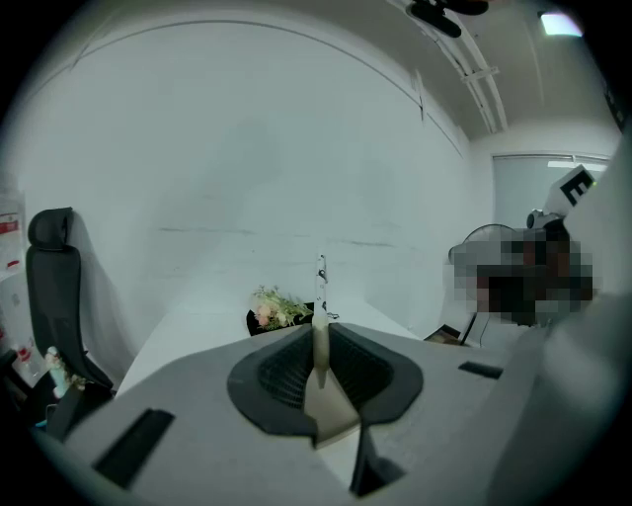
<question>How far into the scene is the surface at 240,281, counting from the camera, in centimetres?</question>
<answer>50.0 cm</answer>
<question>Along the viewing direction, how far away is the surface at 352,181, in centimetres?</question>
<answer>60.8 cm</answer>
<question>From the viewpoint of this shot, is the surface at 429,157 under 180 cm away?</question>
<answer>yes</answer>
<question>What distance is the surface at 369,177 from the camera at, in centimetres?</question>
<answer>64.2 cm</answer>
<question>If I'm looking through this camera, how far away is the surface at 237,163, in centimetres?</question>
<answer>42.4 cm</answer>
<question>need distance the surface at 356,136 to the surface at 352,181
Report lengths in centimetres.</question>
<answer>22.8 cm</answer>
